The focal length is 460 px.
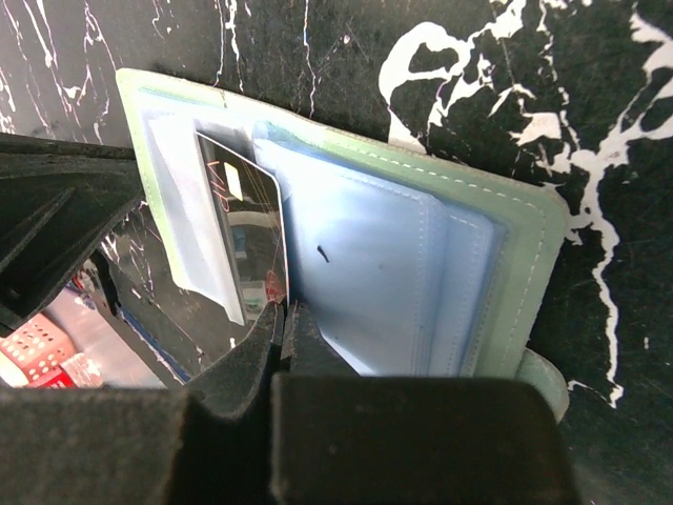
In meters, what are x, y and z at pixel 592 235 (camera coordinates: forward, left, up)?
(0.088, -0.048, 0.003)

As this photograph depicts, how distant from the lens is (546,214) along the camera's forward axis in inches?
3.50

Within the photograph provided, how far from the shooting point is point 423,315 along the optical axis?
0.380 ft

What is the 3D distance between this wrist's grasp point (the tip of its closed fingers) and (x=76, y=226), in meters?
0.097

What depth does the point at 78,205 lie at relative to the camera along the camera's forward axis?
0.173 m

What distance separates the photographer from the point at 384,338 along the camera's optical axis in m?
0.129

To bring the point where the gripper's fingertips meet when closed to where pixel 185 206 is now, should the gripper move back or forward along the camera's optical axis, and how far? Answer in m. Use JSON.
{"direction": "forward", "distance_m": 0.028}

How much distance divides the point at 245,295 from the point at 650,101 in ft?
0.453

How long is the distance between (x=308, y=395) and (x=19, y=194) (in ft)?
0.553

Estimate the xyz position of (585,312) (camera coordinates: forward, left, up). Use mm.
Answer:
(96, -51, -13)

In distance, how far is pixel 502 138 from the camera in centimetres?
9.0

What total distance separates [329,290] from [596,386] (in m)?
0.070

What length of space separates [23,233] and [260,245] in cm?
8.9

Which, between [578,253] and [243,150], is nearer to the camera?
[578,253]

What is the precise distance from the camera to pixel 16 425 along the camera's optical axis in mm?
30

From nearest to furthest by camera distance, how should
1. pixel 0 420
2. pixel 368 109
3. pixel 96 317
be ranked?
pixel 0 420, pixel 368 109, pixel 96 317

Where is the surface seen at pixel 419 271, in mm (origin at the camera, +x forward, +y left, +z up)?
(111, -20, -5)

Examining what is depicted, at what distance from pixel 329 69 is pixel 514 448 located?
0.322 feet

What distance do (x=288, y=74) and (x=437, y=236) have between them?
0.058 meters

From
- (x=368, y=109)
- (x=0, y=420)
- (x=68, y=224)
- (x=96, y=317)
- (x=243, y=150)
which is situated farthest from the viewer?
(x=96, y=317)

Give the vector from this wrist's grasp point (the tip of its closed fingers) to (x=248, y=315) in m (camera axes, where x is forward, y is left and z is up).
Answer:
(0.033, 0.019, -0.006)

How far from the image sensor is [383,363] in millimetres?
135

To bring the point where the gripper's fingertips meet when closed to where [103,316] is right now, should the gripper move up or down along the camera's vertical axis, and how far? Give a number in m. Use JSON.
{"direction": "down", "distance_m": 0.042}

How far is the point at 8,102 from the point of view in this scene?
30.1 cm

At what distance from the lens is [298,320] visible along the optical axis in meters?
0.119

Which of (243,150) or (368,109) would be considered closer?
(368,109)

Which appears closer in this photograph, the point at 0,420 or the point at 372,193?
the point at 0,420
